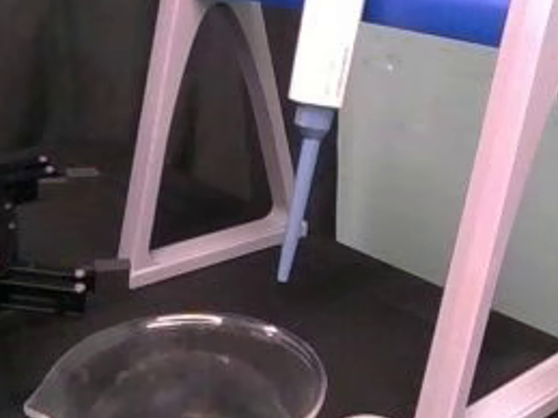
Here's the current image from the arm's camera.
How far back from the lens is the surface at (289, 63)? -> Around 98.6 cm.
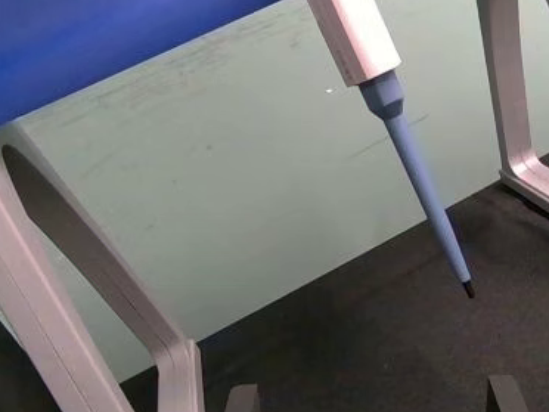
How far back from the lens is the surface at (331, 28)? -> Around 22.5 cm.
